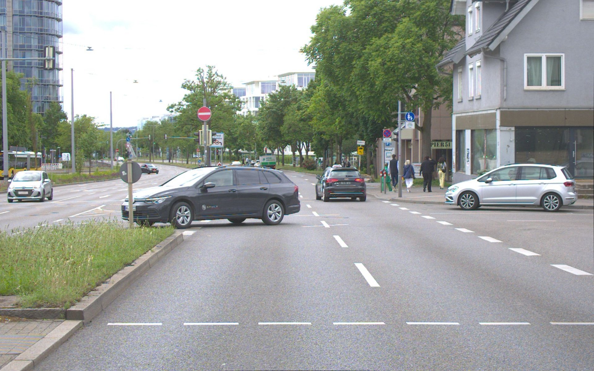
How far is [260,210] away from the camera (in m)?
25.6

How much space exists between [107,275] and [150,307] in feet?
3.68

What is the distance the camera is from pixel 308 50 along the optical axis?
208 feet

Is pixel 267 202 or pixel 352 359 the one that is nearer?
pixel 352 359

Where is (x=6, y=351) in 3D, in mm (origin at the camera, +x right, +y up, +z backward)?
(-2282, -1333, -8380)

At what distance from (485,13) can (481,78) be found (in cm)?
318

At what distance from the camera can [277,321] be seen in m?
10.4

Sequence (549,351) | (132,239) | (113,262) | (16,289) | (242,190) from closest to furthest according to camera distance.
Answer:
(549,351) → (16,289) → (113,262) → (132,239) → (242,190)

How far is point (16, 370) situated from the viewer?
295 inches

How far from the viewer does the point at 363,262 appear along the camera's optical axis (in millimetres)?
16412

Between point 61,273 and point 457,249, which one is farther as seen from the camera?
point 457,249

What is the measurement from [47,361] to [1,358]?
1.30 ft

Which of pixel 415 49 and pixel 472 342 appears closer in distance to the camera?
pixel 472 342

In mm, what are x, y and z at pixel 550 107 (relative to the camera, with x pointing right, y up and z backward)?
(10497, 3053, -43586)

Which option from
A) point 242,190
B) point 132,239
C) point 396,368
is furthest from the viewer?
point 242,190

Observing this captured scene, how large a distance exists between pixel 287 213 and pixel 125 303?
14.9 metres

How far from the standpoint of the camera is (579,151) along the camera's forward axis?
43805mm

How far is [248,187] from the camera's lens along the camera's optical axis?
25.6 m

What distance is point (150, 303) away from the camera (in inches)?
452

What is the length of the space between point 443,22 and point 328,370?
5299cm

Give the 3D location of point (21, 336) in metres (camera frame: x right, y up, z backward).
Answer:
(-2.36, -1.33, -9.16)

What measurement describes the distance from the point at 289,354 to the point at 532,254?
10.4 meters

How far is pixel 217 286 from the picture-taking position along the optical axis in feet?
42.8
